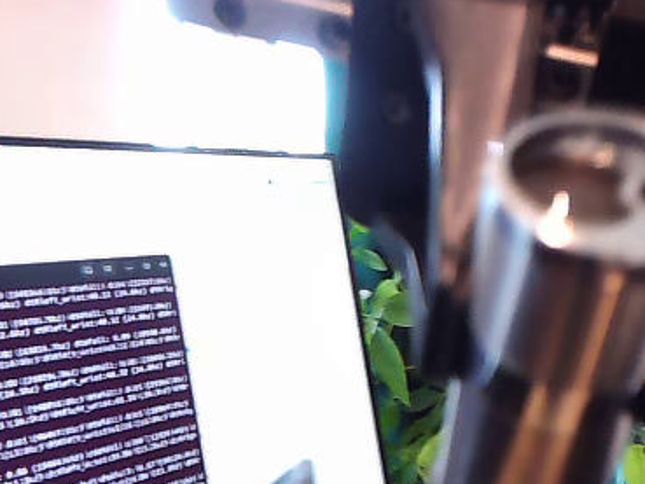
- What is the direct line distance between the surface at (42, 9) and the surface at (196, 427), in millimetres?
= 855
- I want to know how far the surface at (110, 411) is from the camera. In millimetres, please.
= 451
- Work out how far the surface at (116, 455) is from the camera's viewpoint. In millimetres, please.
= 448
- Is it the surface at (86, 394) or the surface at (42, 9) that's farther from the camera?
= surface at (42, 9)
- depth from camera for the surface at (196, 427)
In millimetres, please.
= 484
